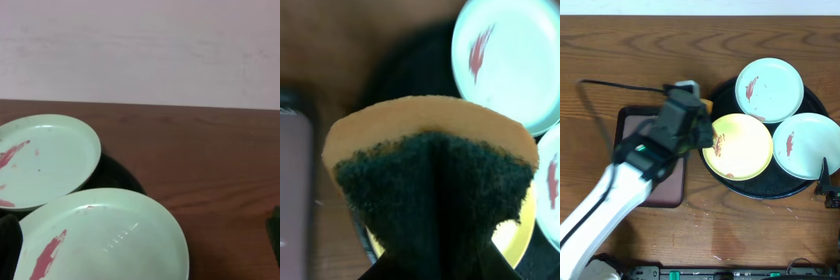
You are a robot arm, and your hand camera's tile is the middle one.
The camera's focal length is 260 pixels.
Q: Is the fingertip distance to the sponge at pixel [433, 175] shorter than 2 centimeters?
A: No
